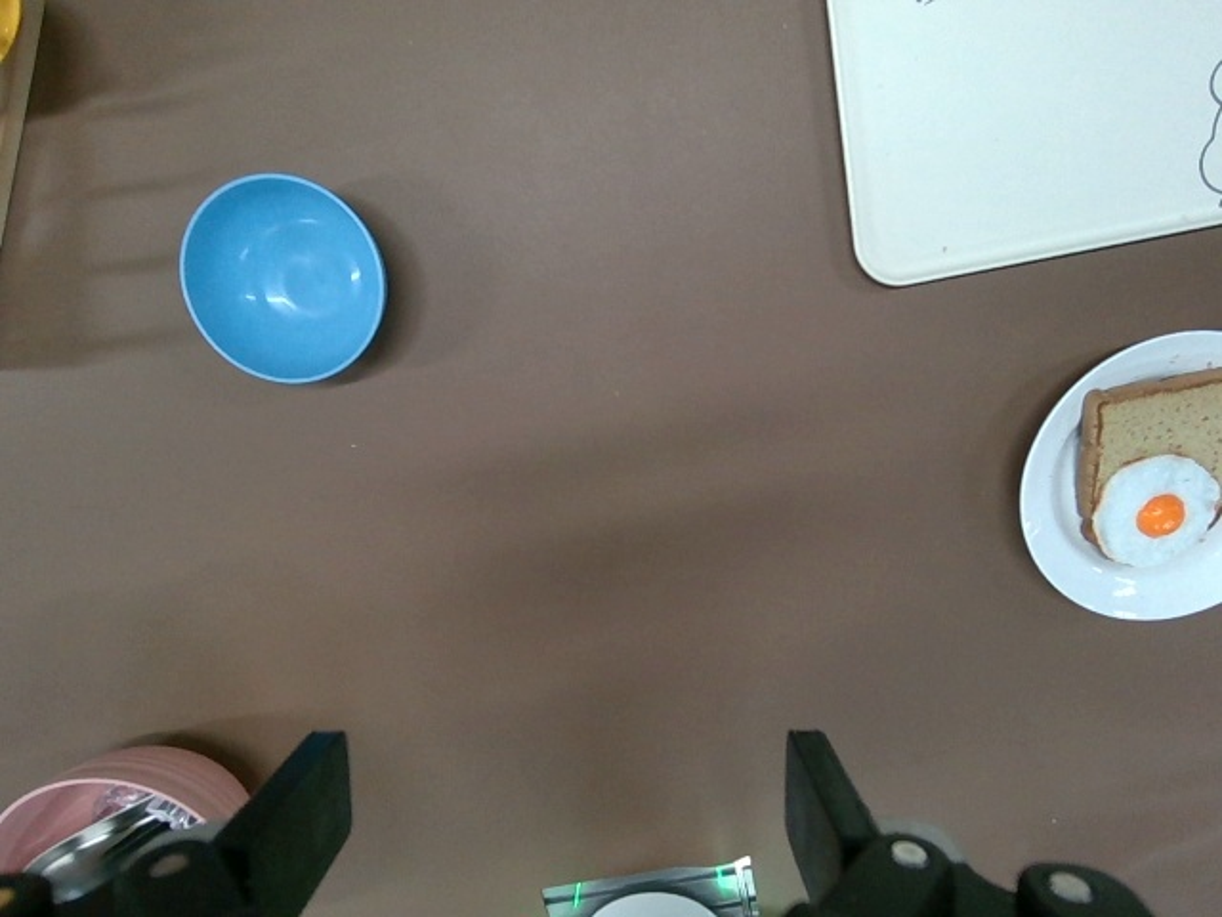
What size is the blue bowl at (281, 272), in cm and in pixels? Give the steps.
Actual size ≈ 13.3 cm
Edge pixels: (213, 347), (351, 209)
Size in the image = √((351 - 213)² + (347 - 209)²) = 195 px
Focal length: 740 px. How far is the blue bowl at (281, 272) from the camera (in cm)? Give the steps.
Distance from the camera = focal length · actual size / size in the image = 740 · 13.3 / 195 = 50.5 cm
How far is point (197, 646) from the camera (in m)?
0.609
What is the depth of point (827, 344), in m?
0.545
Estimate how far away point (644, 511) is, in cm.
57.8
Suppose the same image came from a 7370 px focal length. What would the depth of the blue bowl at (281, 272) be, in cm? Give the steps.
Distance from the camera = focal length · actual size / size in the image = 7370 · 13.3 / 195 = 502.7 cm
